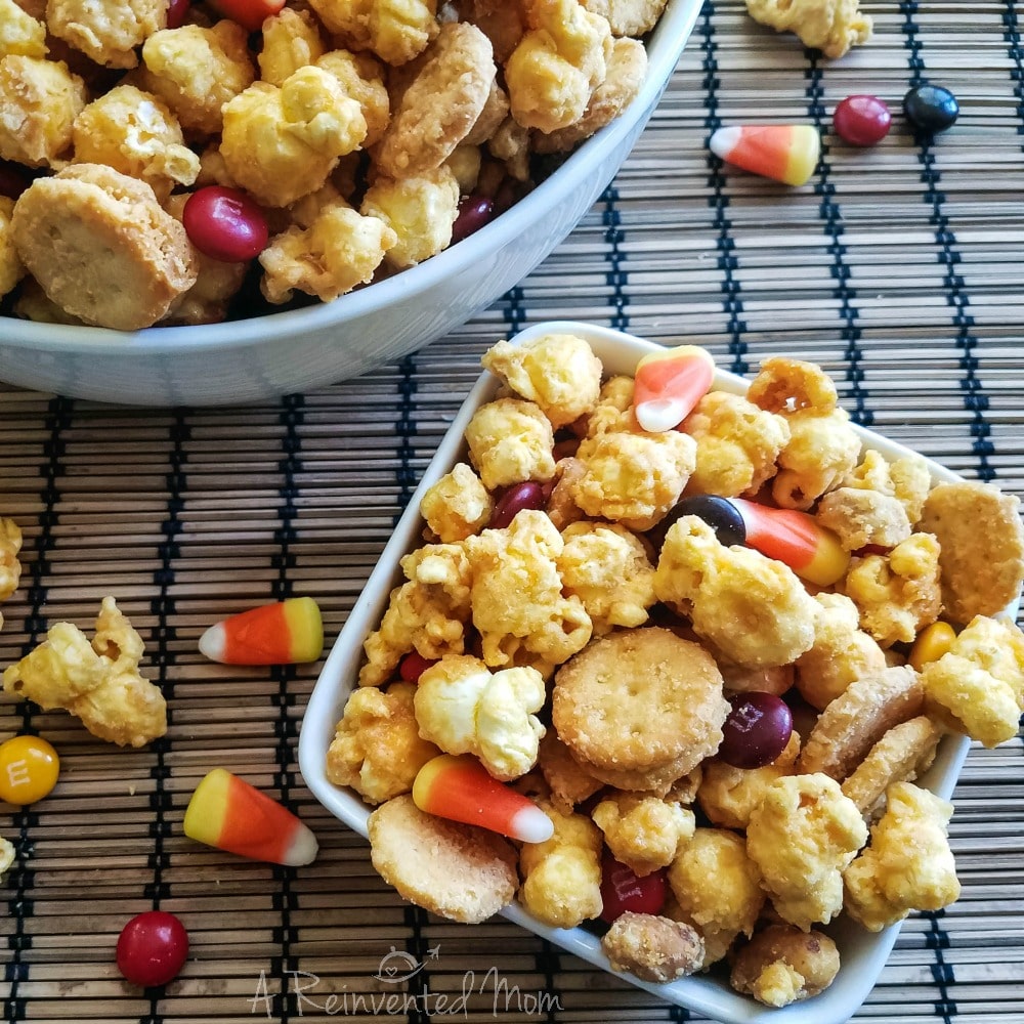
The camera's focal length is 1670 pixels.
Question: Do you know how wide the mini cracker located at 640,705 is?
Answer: Approx. 2.8 centimeters.

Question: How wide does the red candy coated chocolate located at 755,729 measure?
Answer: Approx. 1.4 centimeters.

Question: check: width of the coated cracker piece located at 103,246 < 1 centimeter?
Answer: No.

